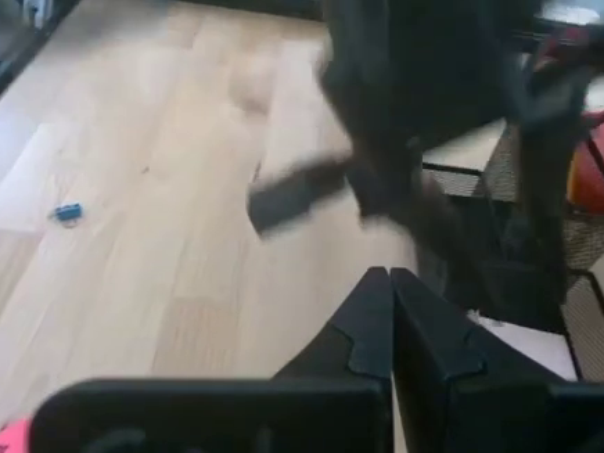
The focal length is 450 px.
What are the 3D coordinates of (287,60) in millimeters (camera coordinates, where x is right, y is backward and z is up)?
(-15, -503, 185)

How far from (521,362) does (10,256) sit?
33.4cm

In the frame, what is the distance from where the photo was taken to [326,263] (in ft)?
1.089

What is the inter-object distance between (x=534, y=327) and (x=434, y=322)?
26.9 centimetres

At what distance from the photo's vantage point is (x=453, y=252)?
7.33 inches

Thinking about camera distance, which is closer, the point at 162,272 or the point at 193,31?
the point at 162,272

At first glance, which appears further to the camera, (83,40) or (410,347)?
(83,40)

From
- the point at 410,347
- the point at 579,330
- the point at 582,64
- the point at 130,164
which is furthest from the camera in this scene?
the point at 130,164

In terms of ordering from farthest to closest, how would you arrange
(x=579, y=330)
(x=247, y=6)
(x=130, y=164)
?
(x=247, y=6)
(x=130, y=164)
(x=579, y=330)

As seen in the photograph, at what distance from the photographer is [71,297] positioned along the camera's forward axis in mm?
298

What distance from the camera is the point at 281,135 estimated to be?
1.375ft

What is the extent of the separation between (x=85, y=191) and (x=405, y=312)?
1.081 ft

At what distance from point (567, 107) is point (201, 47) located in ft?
1.401

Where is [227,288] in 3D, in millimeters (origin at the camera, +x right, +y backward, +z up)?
(-49, -311, -42)

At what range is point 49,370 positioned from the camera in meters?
0.267

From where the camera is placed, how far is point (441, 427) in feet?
0.212

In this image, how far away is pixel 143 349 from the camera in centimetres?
27.9

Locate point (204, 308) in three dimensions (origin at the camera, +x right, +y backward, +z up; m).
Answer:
(-0.063, -0.300, -0.053)

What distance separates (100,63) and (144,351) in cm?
31.8

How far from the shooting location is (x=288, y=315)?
303mm

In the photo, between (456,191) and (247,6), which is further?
(247,6)

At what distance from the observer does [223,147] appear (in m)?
0.400

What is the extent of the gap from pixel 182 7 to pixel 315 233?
37.0cm
